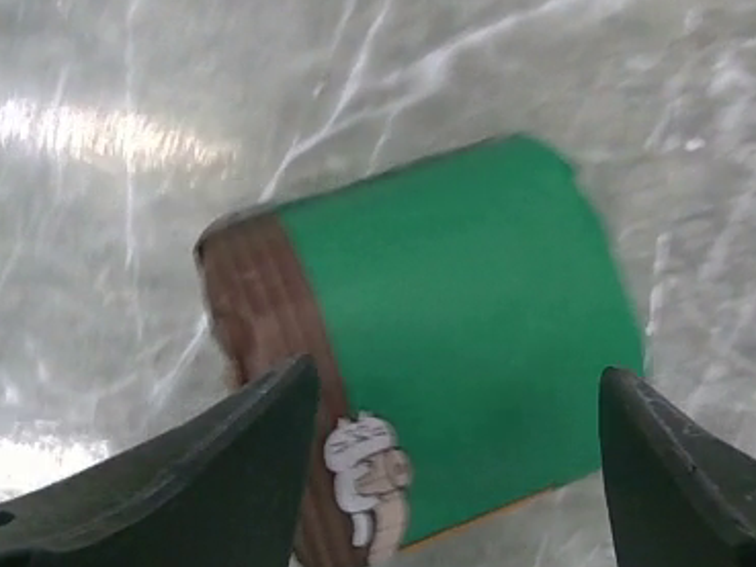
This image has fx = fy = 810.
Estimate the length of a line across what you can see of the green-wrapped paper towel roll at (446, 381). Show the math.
Actual size: about 10.5 cm
Edge pixels: (371, 180), (494, 510)
Apparent size = sqrt((494 - 371)^2 + (510 - 180)^2) = 352 px
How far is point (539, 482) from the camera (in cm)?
24.1
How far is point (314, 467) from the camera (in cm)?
20.5
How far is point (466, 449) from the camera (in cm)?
22.3
